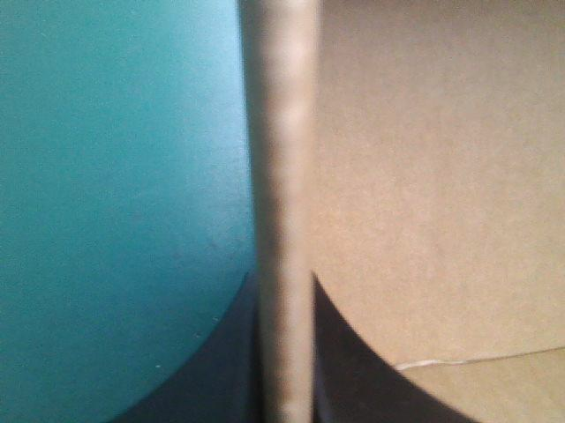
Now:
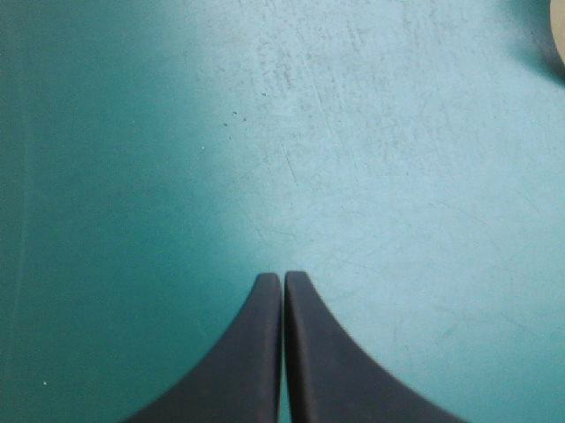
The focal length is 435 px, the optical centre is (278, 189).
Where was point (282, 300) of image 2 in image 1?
on the gripper
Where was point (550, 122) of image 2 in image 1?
out of view
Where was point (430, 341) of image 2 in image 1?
out of view
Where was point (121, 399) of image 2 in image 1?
out of view
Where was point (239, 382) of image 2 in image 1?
on the gripper
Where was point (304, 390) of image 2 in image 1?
on the gripper
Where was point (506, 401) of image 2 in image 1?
out of view
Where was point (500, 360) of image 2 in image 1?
out of view
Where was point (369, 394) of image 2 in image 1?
on the gripper
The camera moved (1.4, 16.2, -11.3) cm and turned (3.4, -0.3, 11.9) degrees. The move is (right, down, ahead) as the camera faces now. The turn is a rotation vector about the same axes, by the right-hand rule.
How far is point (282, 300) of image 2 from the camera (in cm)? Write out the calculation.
In image 1: it moves with the camera, so can't triangulate
Estimated depth ≈ 10.1 cm
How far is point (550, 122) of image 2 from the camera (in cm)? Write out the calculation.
In image 1: out of view, so can't triangulate
Estimated depth ≈ 36.6 cm
